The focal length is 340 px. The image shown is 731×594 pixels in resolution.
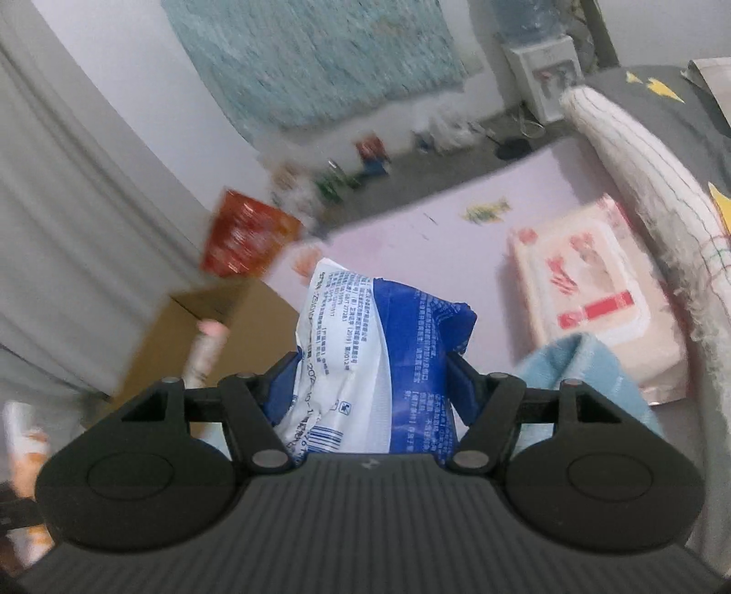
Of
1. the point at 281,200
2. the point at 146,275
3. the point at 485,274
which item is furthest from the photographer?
the point at 281,200

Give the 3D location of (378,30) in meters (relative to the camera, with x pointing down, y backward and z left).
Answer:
(-1.213, -1.299, -0.023)

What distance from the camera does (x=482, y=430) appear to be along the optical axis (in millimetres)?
67

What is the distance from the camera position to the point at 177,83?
1.403 m

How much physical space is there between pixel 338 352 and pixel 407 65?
1.714 m

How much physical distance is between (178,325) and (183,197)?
3.817 feet

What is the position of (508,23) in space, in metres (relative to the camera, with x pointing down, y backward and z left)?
(-1.116, -1.052, -0.571)

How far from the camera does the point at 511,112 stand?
147.8cm

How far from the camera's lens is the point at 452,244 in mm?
434

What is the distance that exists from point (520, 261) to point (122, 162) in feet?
5.877

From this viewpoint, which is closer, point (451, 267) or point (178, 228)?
point (451, 267)

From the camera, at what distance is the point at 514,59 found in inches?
46.71

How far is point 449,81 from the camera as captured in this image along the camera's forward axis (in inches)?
57.31

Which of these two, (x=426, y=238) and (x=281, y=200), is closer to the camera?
(x=426, y=238)

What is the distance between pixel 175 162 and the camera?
1.358 meters

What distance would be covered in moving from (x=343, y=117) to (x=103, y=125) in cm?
126.1

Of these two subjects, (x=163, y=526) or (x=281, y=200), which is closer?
(x=163, y=526)

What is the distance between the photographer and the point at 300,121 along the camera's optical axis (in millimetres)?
1692

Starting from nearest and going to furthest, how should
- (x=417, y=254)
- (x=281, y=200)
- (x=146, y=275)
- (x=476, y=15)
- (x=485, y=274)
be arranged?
(x=485, y=274), (x=417, y=254), (x=476, y=15), (x=146, y=275), (x=281, y=200)

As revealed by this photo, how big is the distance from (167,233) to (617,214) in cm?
185.4

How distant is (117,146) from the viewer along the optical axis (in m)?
1.215

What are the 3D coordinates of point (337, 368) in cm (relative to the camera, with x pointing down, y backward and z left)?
(2.9, -12.0, 1.3)

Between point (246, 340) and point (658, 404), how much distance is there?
0.387m
